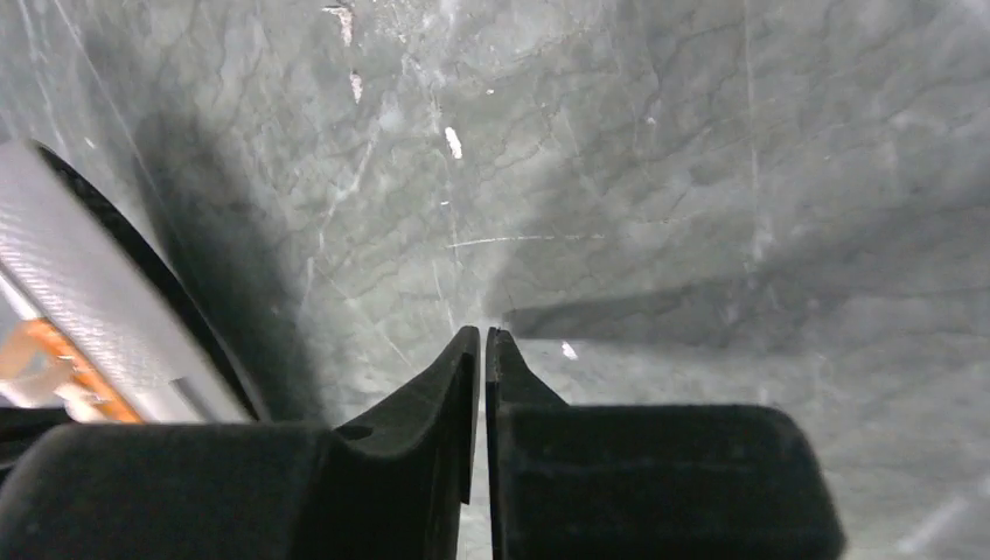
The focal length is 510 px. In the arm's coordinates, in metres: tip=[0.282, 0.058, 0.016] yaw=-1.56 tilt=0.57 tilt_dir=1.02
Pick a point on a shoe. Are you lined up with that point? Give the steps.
Shoe: pixel (136, 366)
Going straight down, the gripper lands at: (499, 324)
Gap right in the picture: about -0.103 m
Gap up in the picture: about -0.016 m
Picture right, in the arm's axes = (cos(yaw), sin(yaw)) = (cos(-1.56), sin(-1.56)) = (0.011, -1.000)
Picture up, in the arm's axes = (-sin(yaw), cos(yaw)) = (1.000, 0.011)
Move = gap right * picture right + gap up * picture up = -0.103 * (0.011, -1.000) + (-0.016) * (1.000, 0.011) = (-0.017, 0.103) m
Target = tip + move = (0.282, 0.058) + (-0.017, 0.103) = (0.265, 0.161) m
Distance to move = sqrt((-0.017)^2 + 0.103^2) = 0.104 m
Lined up (within 0.02 m)? 0.104 >= 0.02, so no
